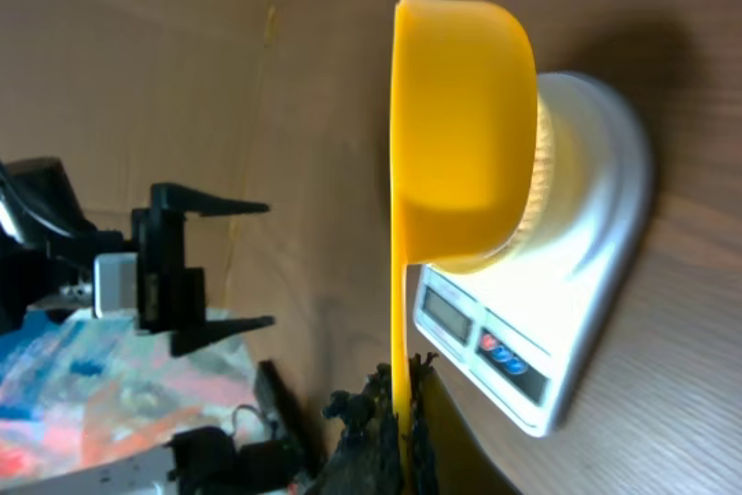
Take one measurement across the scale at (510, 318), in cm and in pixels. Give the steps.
Real span ≈ 21.7 cm
Opposite edges: (475, 383), (602, 84)
Apparent span = sqrt((602 - 475)^2 + (383 - 84)^2) = 325 px
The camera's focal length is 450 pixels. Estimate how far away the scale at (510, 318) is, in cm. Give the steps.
Distance from the camera = focal length * real span / apparent span = 450 * 21.7 / 325 = 30.0 cm
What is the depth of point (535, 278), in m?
0.269
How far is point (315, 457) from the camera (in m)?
0.573
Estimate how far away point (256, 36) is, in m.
0.906
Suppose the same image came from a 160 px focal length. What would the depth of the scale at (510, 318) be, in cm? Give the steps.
Distance from the camera = focal length * real span / apparent span = 160 * 21.7 / 325 = 10.7 cm
